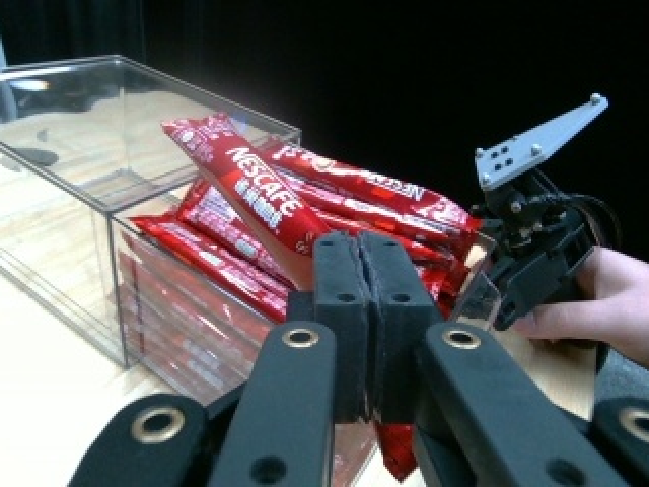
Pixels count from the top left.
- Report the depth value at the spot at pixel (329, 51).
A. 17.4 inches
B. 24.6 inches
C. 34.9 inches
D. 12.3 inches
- C
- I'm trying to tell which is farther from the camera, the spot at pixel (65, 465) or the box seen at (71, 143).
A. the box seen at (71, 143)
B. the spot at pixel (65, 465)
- A
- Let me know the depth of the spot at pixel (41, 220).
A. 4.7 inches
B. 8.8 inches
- B
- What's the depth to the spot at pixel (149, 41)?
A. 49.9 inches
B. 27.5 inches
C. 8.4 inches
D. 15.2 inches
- A
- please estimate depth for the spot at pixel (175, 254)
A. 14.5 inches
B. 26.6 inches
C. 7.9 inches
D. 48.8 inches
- C
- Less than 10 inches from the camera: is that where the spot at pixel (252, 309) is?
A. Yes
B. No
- A
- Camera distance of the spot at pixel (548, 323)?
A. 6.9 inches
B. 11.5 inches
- B
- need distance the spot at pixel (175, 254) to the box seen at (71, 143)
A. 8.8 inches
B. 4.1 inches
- A
